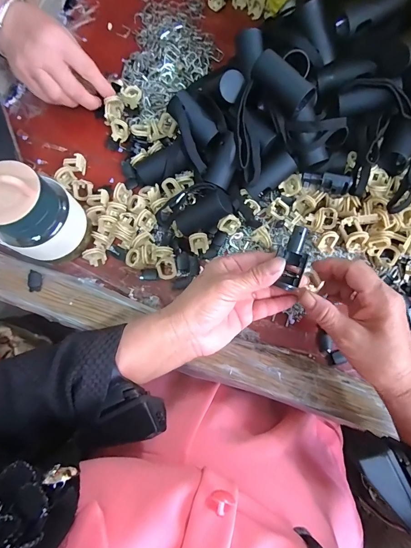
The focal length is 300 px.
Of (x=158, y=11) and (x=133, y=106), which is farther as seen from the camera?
(x=158, y=11)

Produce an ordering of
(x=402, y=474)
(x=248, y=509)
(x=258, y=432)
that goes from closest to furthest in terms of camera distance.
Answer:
(x=248, y=509) → (x=402, y=474) → (x=258, y=432)

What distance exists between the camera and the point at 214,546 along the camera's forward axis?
0.16 metres

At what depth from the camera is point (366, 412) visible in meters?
0.30

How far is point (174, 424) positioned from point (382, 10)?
447 millimetres

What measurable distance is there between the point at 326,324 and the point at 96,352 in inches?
7.28

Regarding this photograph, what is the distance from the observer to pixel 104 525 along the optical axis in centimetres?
15.1

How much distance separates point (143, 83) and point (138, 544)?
45.0 centimetres

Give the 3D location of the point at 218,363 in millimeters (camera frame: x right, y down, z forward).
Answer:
(14, 93, 316)

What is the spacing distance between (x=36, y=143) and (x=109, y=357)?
0.33 m

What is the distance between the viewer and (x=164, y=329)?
24.0 centimetres

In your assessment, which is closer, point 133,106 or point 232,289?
point 232,289

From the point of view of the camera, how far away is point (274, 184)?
34.4 cm

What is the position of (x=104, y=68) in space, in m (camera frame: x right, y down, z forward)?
(-0.139, -0.285, 0.414)

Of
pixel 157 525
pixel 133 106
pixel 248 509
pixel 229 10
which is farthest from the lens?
pixel 229 10

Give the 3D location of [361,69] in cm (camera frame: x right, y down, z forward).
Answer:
(16.8, -22.0, 31.0)

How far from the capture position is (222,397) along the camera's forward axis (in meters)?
0.34

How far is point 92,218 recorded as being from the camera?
0.36 m

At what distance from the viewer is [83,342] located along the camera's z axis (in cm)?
23.9

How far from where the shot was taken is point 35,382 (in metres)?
0.23

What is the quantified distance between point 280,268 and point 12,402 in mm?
219

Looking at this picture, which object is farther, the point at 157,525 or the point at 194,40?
the point at 194,40

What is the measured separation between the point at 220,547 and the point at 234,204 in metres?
0.29
